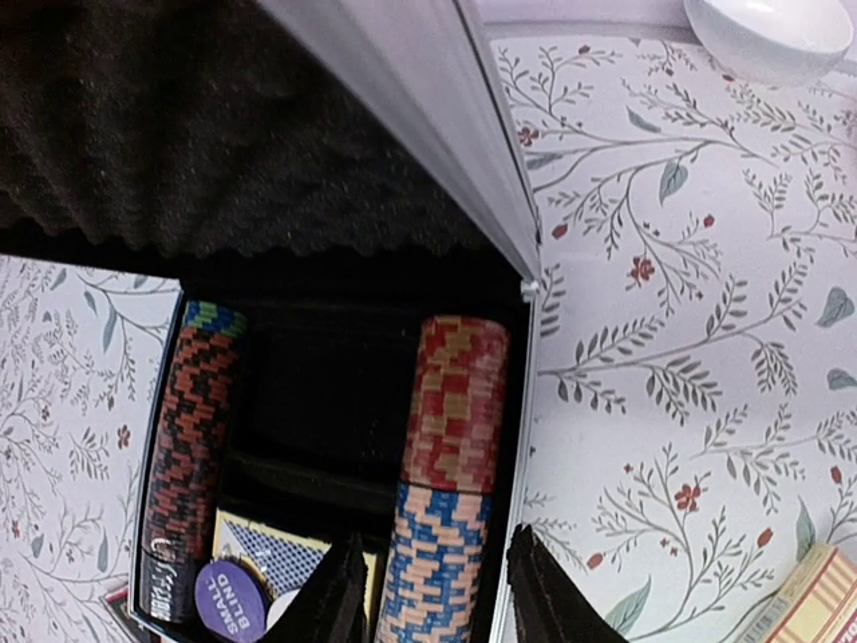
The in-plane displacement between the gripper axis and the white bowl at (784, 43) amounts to 0.189 m right and 0.152 m up.
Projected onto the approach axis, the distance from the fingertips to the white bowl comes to 0.146 m.
